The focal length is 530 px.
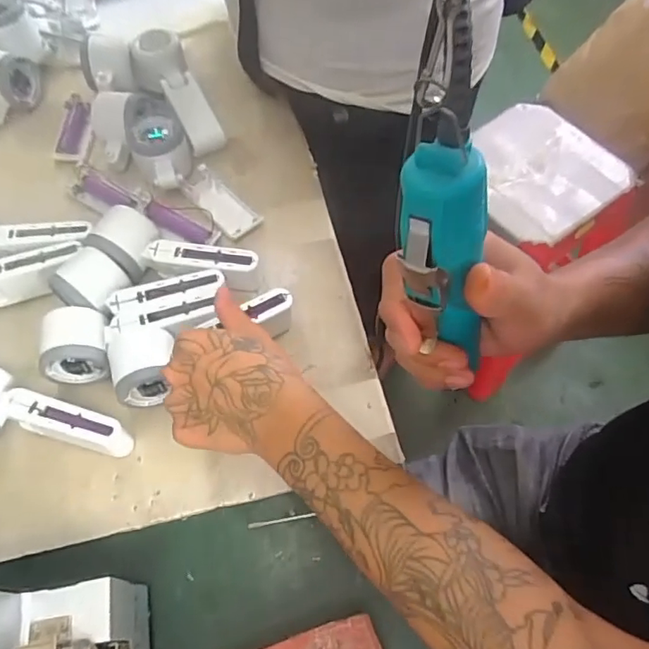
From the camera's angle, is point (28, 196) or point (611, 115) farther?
point (611, 115)

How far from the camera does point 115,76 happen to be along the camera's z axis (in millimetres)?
663

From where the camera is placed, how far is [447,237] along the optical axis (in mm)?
224

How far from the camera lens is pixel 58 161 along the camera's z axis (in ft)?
2.074

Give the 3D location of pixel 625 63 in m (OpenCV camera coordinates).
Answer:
(0.733, -0.627, 1.347)

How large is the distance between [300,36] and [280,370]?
0.375 m

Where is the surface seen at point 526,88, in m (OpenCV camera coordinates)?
(0.719, -0.826, 1.958)

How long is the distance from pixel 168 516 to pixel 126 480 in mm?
50

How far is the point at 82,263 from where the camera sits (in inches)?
19.64

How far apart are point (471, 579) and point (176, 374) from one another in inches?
9.20

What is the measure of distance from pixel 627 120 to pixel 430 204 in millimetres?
1434

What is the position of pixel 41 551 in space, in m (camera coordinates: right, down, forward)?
(-0.228, 0.184, 0.410)

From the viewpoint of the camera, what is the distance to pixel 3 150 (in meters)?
0.650

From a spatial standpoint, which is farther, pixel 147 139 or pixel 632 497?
pixel 147 139

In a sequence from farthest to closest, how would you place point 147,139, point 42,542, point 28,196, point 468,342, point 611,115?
point 611,115 → point 28,196 → point 147,139 → point 42,542 → point 468,342

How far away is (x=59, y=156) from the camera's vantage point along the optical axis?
2.065 feet

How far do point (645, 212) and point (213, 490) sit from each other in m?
1.324

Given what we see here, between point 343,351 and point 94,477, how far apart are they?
0.799 feet

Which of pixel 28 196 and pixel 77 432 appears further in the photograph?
pixel 28 196

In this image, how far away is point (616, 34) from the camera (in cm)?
136.4

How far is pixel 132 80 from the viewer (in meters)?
0.674

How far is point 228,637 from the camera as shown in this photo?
0.368 m

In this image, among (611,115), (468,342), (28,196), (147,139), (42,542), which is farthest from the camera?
(611,115)
